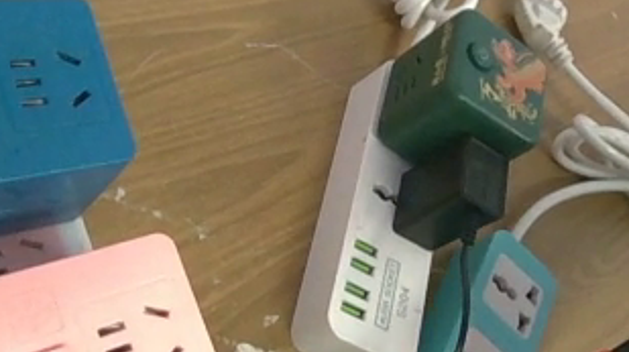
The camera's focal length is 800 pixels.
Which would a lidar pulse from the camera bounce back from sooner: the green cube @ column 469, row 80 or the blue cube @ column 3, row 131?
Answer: the blue cube
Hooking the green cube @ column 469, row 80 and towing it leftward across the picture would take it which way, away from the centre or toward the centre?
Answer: toward the centre
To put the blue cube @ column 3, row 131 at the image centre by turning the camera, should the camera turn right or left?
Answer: left
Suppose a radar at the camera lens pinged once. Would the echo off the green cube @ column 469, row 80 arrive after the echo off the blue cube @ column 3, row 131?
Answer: yes
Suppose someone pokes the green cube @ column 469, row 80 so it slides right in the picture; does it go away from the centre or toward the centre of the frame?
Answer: away from the centre
